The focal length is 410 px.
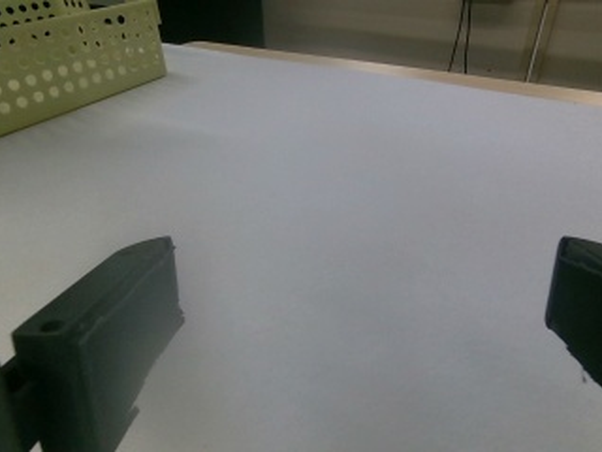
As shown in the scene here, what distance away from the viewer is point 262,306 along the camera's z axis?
0.197 metres

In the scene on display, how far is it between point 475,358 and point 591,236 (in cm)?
11.3

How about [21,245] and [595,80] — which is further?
[595,80]

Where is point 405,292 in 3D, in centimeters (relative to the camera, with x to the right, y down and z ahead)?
(5.1, 3.2, 19.6)

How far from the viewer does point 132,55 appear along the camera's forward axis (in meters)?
0.448

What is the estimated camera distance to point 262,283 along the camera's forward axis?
0.209 meters

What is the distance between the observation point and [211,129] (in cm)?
35.9

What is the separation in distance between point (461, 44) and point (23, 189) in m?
1.359

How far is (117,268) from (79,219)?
8.50 inches

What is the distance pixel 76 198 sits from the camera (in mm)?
285

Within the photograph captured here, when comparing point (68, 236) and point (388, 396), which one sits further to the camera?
point (68, 236)

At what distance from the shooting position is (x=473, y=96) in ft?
1.223

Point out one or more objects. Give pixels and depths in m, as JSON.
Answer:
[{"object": "basket", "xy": [29, 64], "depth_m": 0.373}]

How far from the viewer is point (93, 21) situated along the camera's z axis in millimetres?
403

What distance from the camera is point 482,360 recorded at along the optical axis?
163 mm

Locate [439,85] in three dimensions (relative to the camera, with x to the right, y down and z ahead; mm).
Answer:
(138, -139, 397)

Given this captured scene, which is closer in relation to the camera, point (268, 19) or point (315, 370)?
point (315, 370)

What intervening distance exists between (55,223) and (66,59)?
0.214 meters
